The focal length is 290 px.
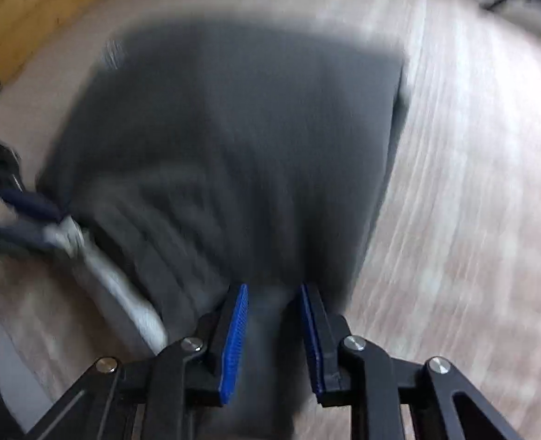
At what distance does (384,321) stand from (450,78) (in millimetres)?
215

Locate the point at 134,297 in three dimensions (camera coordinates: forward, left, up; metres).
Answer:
(0.112, 0.059, -0.034)

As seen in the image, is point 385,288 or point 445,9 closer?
point 385,288

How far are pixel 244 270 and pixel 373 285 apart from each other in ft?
0.25

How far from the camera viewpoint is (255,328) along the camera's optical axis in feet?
0.40

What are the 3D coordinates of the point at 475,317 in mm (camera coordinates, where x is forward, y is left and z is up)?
(131, -122, -58)

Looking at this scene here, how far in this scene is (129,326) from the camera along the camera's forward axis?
11.0 cm

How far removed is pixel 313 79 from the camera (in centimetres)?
14.3

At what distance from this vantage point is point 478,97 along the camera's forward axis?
187 millimetres

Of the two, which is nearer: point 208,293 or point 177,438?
point 177,438

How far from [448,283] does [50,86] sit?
533mm

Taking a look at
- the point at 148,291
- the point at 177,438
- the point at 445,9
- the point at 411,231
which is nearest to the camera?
the point at 177,438

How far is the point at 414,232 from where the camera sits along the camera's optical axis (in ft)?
0.52

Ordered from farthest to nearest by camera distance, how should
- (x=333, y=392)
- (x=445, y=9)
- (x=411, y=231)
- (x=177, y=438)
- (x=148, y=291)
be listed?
(x=445, y=9) > (x=411, y=231) > (x=148, y=291) > (x=333, y=392) > (x=177, y=438)

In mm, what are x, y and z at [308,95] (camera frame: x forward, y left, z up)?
(140, -20, 65)

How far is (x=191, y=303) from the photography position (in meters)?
0.12

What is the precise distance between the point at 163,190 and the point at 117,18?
47.2 centimetres

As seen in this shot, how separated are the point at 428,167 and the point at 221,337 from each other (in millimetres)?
165

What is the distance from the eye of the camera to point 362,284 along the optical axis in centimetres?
15.3

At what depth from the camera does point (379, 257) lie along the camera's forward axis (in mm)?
157

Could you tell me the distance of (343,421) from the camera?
125 millimetres

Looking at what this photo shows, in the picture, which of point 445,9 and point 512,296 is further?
point 445,9

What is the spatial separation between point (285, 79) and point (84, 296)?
193mm
